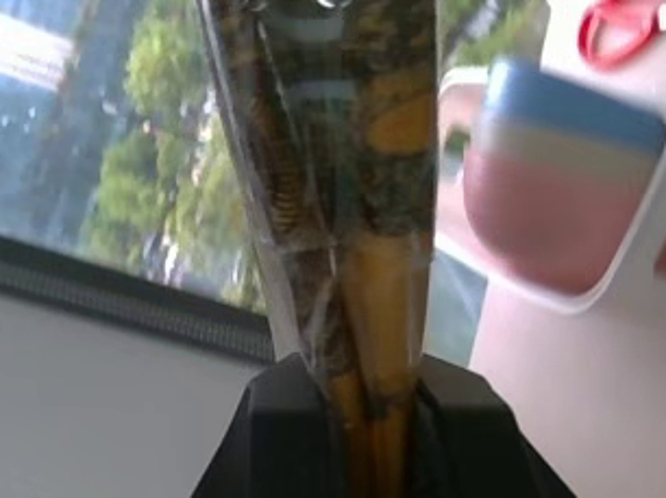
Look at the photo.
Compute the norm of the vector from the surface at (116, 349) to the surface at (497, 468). Roughly 0.725 m.
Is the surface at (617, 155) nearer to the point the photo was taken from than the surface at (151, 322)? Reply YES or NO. YES.
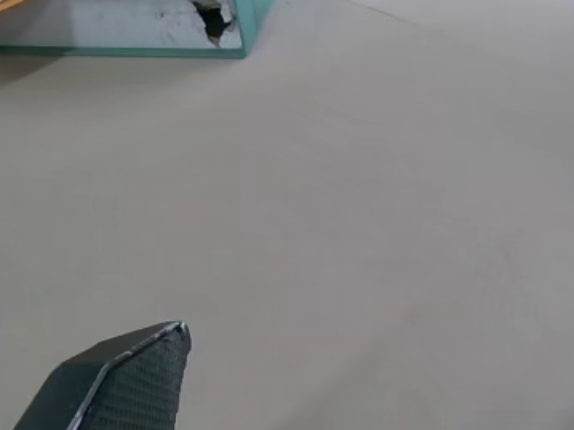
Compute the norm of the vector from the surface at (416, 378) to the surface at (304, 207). Roughly 0.081 m.
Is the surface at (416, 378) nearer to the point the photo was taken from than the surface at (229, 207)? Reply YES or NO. YES.
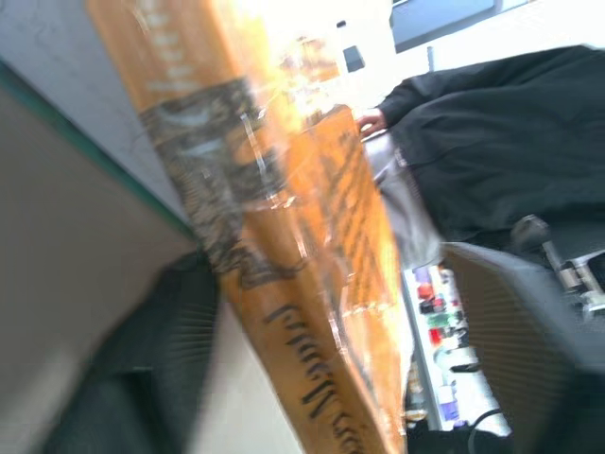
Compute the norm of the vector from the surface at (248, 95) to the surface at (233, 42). Roughly 0.010 m.
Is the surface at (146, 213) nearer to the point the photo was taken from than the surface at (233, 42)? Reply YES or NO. NO.
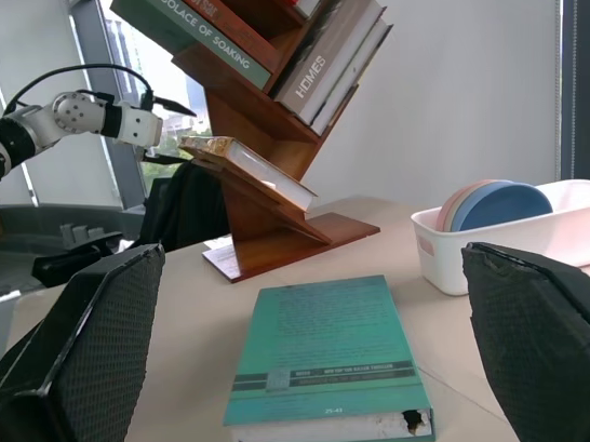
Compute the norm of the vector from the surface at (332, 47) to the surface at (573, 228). Roughly 0.413 m.
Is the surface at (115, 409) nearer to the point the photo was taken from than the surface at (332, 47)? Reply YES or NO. YES.
